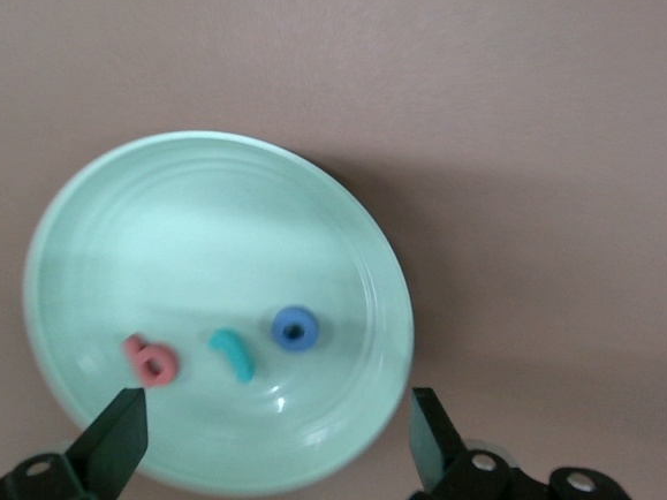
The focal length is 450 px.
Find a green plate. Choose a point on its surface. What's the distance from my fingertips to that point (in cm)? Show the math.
Where the fingertips would meet: at (279, 397), depth ~ 16.4 cm
Green plate: at (108, 248), depth ~ 23.5 cm
Forward = object depth - fingertip depth = 23.5 - 16.4 = 7.1 cm
Right of the fingertips ~ -9.5 cm
Down from the fingertips ~ -5.2 cm
Total distance = sqrt(forward**2 + right**2 + down**2) = sqrt(7.1**2 + (-9.5)**2 + (-5.2)**2) = 12.9 cm
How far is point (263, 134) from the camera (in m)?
0.218
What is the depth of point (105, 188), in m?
0.218
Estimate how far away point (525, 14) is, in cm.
19.2
